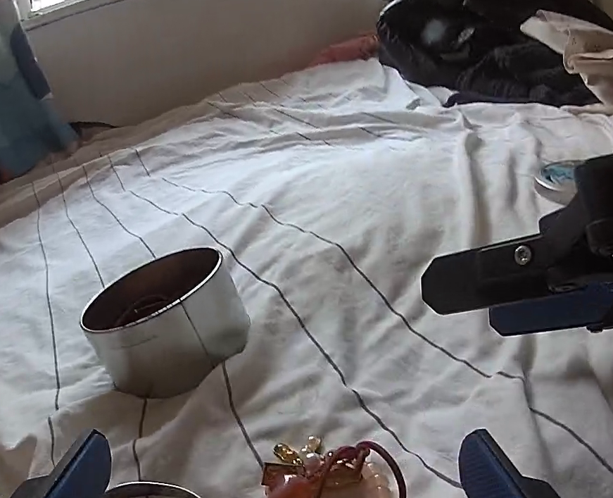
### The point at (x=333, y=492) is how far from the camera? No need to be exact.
About 15 cm from the camera.

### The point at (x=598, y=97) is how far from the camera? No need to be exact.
About 54 cm from the camera.

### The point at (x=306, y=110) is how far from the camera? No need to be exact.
About 81 cm from the camera.

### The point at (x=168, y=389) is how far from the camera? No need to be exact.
About 22 cm from the camera.

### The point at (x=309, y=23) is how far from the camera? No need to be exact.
About 125 cm from the camera.

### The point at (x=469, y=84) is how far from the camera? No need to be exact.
About 74 cm from the camera.

